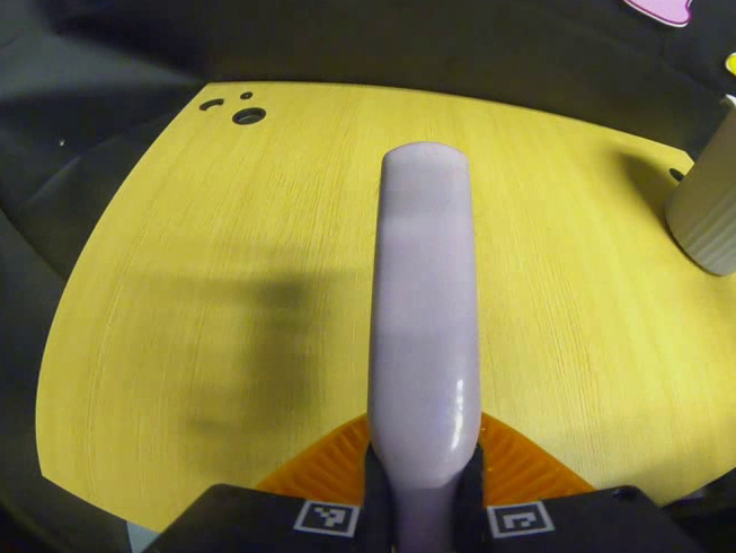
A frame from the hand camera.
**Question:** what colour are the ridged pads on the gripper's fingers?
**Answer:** orange

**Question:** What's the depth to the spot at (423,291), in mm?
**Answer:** 119 mm.

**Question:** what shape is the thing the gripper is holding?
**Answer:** it's a long, smooth rod shape with a rounded end.

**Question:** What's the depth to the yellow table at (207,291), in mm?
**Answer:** It's 339 mm away.

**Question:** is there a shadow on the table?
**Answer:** yes, there are dark shadows on the tabletop.

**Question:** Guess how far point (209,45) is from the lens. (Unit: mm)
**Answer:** Looks like 466 mm.

